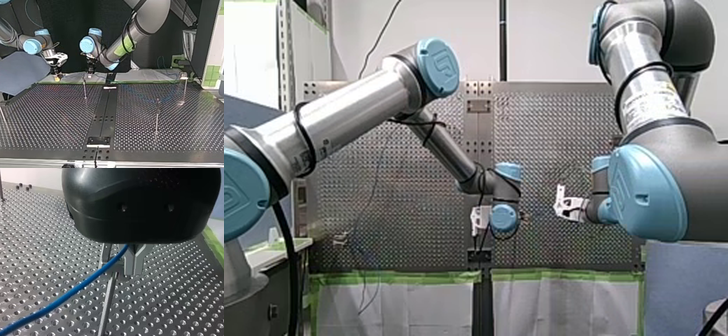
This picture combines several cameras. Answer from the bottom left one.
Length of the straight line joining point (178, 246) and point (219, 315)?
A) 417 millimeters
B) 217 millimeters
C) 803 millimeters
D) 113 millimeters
B
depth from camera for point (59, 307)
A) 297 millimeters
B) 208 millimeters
A
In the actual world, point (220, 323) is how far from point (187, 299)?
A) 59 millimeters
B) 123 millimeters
A
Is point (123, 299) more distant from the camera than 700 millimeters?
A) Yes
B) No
B
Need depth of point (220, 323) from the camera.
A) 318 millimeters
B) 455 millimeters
A
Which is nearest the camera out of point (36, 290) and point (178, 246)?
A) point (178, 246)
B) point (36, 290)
B
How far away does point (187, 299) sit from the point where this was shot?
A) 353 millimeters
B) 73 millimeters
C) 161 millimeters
A
